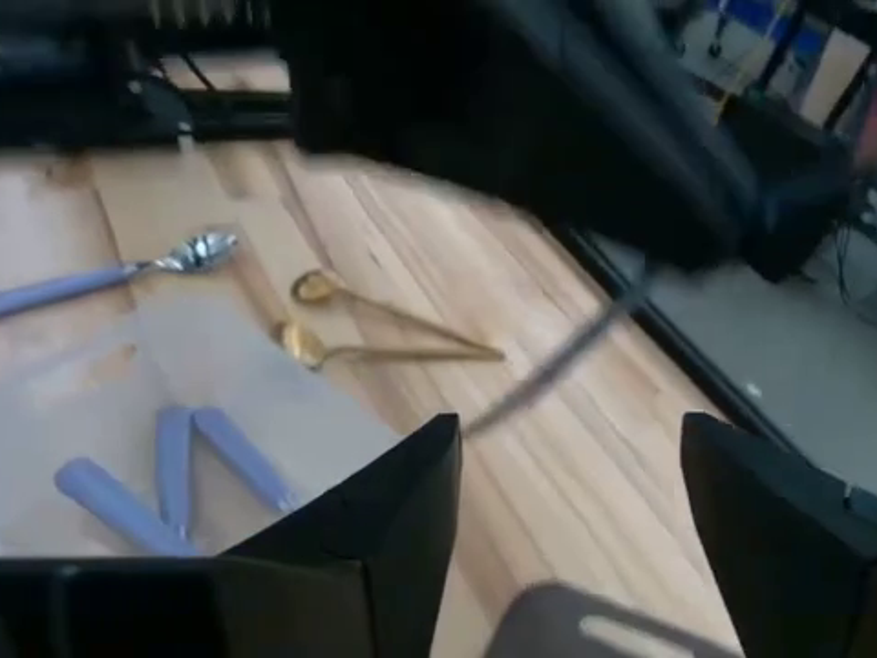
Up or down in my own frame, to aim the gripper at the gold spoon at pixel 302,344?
Down.
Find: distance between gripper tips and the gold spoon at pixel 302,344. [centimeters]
37.9 centimeters.
